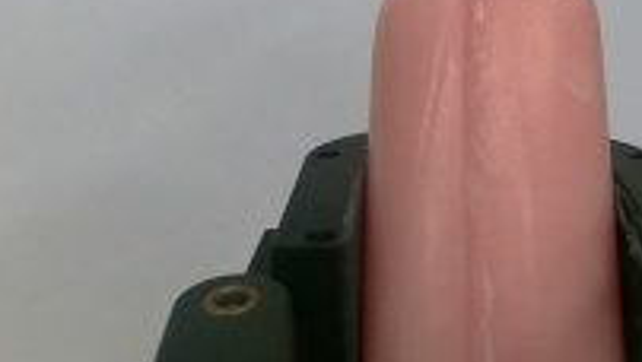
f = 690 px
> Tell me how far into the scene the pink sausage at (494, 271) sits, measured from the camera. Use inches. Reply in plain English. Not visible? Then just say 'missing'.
About 3.1 inches.
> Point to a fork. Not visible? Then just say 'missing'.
missing
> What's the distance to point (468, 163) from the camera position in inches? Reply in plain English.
The camera is 3.3 inches from point (468, 163).
